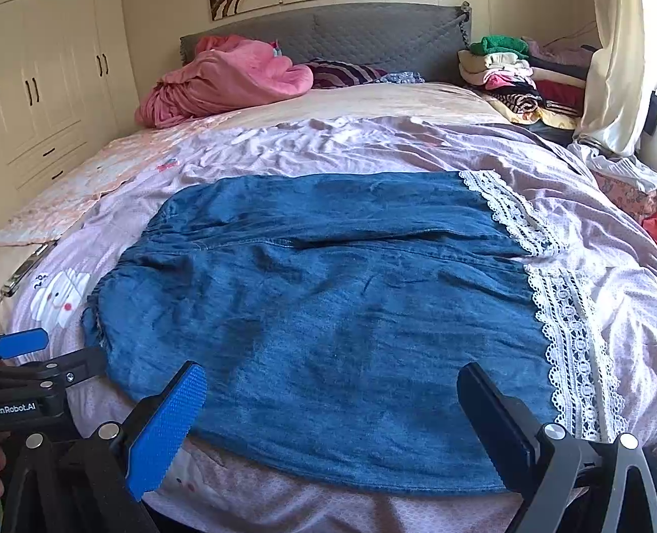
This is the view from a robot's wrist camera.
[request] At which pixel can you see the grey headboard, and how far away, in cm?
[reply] (385, 33), 161.7 centimeters
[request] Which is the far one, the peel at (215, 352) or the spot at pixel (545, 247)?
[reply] The camera can't see the peel from here.
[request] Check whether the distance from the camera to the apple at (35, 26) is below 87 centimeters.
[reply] I don't see an apple.
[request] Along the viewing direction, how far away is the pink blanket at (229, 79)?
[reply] 116.9 centimeters or so.
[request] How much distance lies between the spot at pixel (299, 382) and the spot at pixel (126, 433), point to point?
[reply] Looks like 14.6 centimeters.
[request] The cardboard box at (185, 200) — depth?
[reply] I can't see the cardboard box here.
